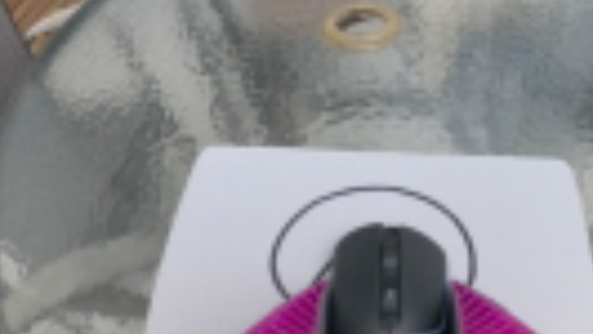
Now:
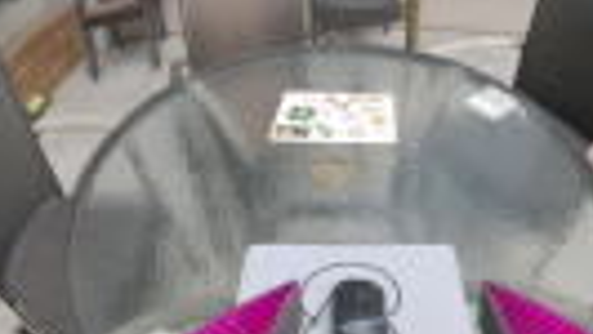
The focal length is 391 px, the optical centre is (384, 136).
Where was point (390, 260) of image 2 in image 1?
[458, 182]
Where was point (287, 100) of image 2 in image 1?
out of view
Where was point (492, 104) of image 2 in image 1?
out of view
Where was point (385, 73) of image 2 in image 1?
out of view
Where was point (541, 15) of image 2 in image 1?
out of view
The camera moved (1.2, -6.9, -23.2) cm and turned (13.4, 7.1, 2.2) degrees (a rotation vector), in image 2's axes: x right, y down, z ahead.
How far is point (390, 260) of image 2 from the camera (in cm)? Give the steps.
Same point in image 1: (458, 182)
Lens distortion: small
Corrected for the turn = (458, 182) rotated by (-13.4, -7.1, -2.2) degrees = (415, 276)
Disparity in x = 415 − 390 = 25 px
Pixels from centre = 415 − 384 = 31 px
Depth = (focal length × move right − pixels from centre × move ahead) ÷ disparity = (391 × 1.2 − 31 × (-23.2)) ÷ 25 = (469.2 − (-719.2)) ÷ 25 = 1188.4 ÷ 25 = 47.5 cm
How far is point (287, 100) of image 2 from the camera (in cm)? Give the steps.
Same point in image 1: out of view, so can't triangulate
Estimated depth ≈ 74.9 cm
